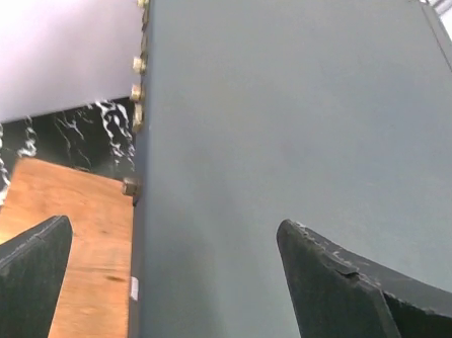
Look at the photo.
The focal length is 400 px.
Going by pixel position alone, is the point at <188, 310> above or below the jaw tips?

Below

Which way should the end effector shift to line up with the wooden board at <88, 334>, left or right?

Left

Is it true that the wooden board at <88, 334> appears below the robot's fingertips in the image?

Yes

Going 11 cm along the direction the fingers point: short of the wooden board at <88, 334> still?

No

